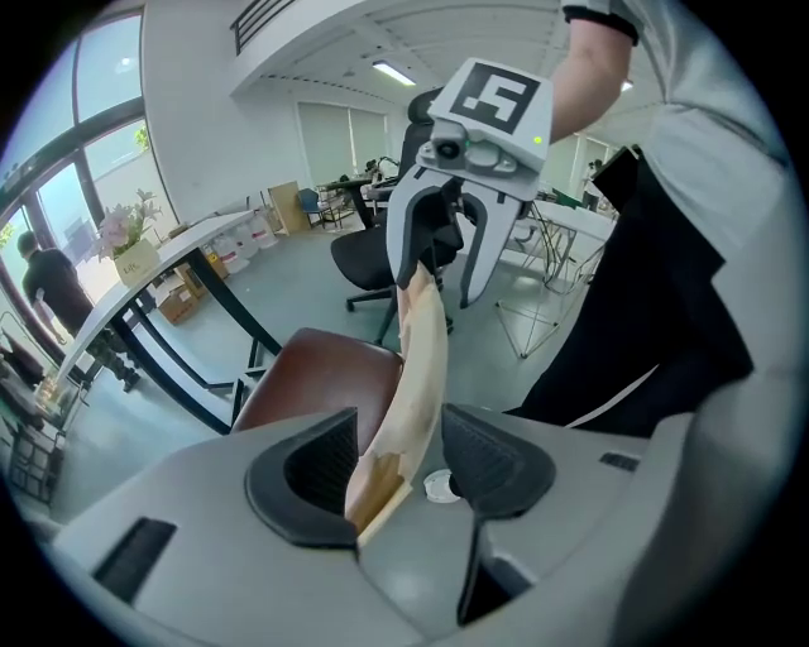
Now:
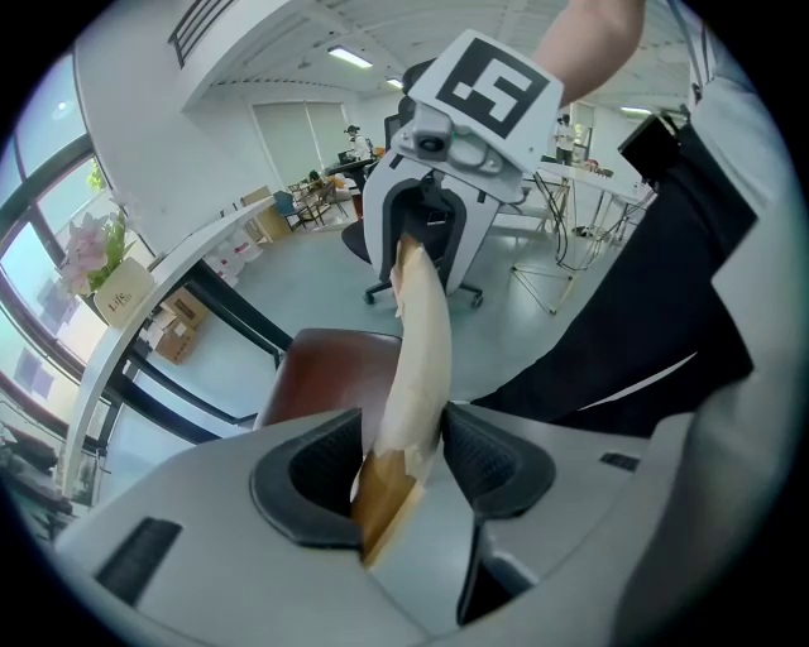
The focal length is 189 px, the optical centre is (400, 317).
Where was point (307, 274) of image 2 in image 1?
[308, 272]
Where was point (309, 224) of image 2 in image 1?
[328, 224]
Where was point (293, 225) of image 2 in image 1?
[314, 223]
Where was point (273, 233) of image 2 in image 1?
[292, 226]
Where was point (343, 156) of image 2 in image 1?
[371, 164]
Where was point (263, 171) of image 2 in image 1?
[296, 166]
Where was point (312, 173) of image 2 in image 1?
[343, 177]
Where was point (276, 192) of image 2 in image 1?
[303, 189]
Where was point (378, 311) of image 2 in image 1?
[359, 320]
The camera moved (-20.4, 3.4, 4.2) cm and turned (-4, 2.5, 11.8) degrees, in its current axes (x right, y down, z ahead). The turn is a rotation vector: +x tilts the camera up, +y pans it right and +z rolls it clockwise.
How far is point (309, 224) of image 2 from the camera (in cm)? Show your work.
Match in image 1: (328, 224)
Lens distortion: too large to triangulate
Estimated depth ≈ 307.4 cm
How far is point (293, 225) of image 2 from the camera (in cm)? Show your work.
Match in image 1: (314, 223)
Lens distortion: too large to triangulate
Estimated depth ≈ 301.3 cm
